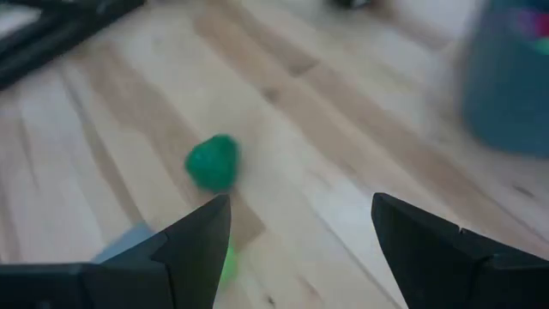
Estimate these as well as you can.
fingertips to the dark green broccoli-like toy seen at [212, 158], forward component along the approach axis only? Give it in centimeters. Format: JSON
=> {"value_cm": 13.6}
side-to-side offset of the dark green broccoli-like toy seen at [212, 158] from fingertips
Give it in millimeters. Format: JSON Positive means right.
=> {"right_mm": -67}
